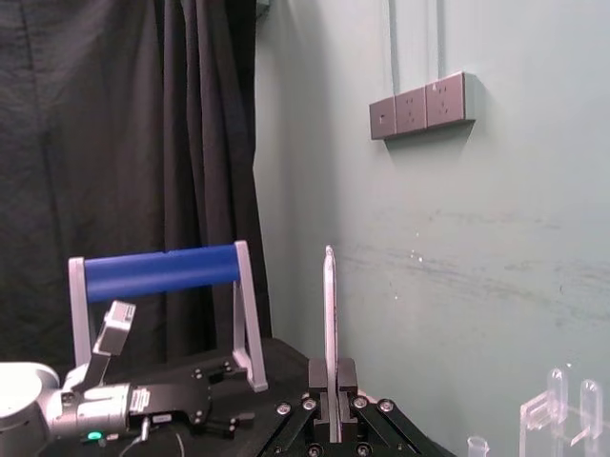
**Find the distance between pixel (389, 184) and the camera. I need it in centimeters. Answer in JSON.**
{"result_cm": 93.5}

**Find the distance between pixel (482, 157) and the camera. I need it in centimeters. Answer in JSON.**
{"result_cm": 71.2}

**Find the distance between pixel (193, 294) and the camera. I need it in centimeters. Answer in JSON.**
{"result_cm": 119.8}

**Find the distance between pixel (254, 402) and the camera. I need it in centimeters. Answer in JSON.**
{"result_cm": 67.0}

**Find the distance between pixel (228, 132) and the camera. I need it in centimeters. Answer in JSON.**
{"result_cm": 102.3}

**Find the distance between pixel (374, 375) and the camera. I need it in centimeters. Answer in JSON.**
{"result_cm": 107.8}

